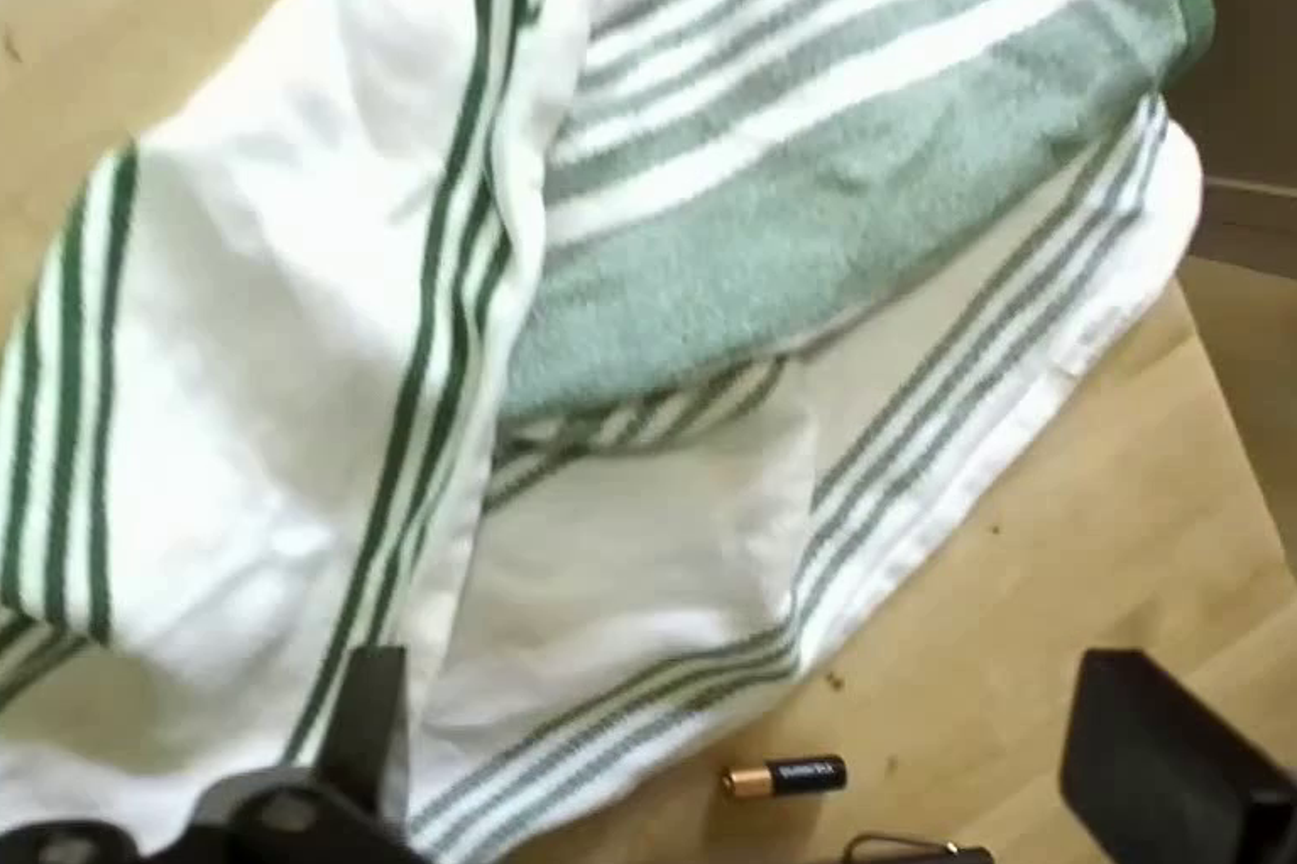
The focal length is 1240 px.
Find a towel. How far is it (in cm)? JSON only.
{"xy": [570, 315], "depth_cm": 35.8}
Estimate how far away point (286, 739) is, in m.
0.403
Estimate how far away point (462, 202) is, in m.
0.349
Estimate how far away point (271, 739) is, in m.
0.402
